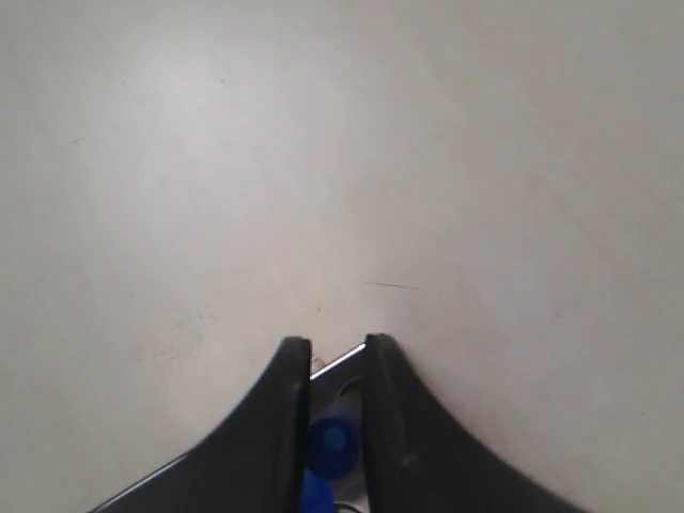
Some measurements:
Is distance camera to the point at <460, 486> smaller than 1 inch? Return a boolean.
false

Give the depth of the point at <253, 436> relative to the camera.
around 3.0 inches

In terms of distance to the camera, which is greater: the point at <196, 418> or the point at <162, 497>?
the point at <196, 418>

When you look at this picture and think about how far things are from the camera, which would you say is nearer, the point at <387, 394> or the point at <415, 465>?
the point at <415, 465>

Tell me how far it is between the point at <424, 362> and the point at <196, 418>.
around 4.0 inches

Give me the depth of the point at <424, 362>.
around 8.7 inches

